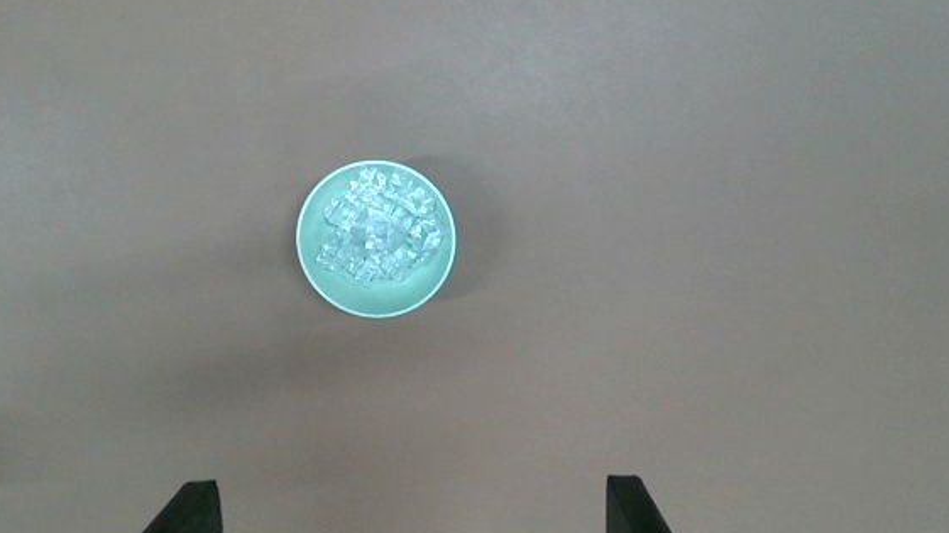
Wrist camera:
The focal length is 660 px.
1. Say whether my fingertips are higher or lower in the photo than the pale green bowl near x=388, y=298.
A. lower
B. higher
A. lower
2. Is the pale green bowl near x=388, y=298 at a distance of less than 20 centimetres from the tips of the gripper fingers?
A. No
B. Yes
A. No
